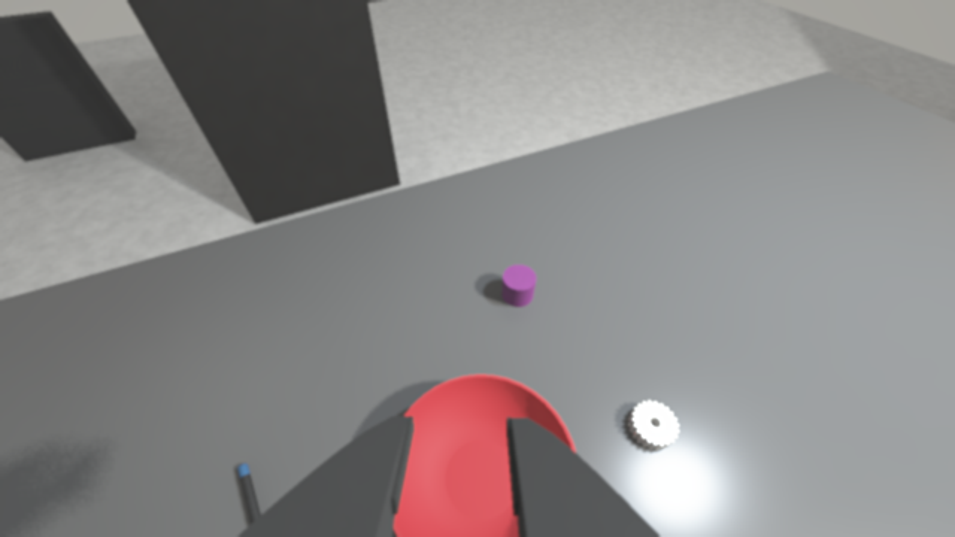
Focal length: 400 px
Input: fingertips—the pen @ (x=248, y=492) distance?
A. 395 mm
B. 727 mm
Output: A
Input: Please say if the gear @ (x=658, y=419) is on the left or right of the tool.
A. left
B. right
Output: B
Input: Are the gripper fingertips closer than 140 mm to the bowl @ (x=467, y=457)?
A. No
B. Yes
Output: A
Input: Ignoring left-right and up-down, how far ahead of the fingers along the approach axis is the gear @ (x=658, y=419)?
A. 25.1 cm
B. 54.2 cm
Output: A
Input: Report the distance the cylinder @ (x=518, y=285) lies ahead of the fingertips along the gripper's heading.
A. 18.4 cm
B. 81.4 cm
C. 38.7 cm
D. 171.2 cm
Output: C
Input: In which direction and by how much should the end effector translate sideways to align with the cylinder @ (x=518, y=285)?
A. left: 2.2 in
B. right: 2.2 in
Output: B
